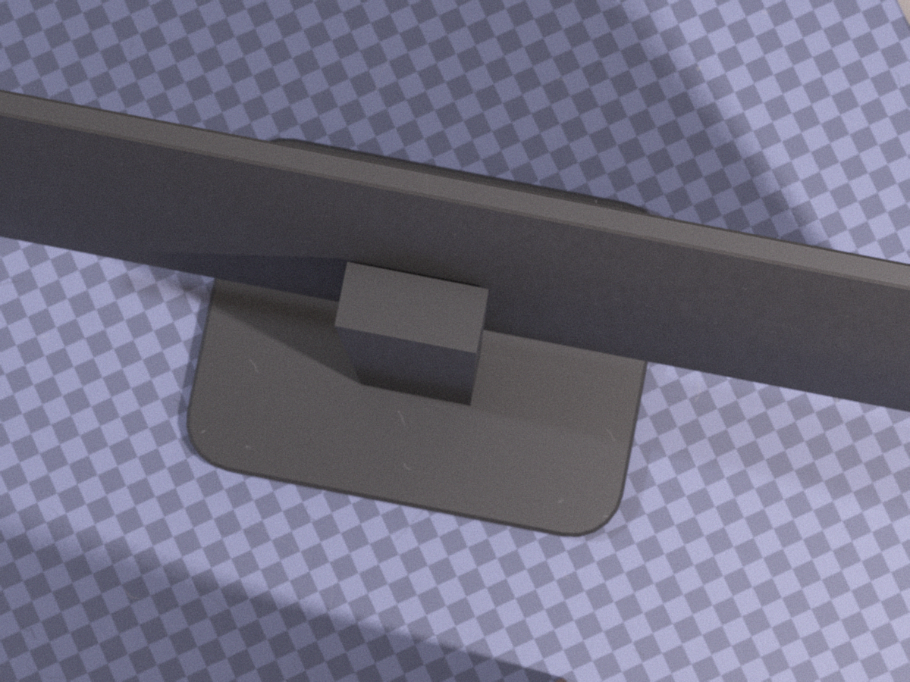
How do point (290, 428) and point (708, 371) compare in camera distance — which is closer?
point (708, 371)

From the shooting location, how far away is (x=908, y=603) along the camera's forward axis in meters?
1.17

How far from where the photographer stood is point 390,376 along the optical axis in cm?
108.8

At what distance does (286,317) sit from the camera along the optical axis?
1.17m

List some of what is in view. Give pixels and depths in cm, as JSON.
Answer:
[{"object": "monitor", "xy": [431, 308], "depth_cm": 90.2}]

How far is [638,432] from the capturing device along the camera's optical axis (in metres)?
1.18

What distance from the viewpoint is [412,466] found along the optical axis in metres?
1.17

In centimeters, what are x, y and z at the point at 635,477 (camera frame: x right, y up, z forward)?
(9.0, -6.8, 117.5)

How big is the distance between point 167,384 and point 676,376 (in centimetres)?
25.5

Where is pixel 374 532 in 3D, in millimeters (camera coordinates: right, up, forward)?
(-40, -95, 1172)

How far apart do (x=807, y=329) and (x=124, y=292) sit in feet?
1.45

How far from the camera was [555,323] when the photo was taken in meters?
0.98

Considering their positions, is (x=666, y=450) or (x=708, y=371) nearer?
(x=708, y=371)

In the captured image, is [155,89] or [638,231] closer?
[638,231]

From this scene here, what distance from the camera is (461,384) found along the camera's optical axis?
105.4 cm

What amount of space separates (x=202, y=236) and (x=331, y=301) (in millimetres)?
255

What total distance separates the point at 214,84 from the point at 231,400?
0.531 feet

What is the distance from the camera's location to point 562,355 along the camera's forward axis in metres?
1.17
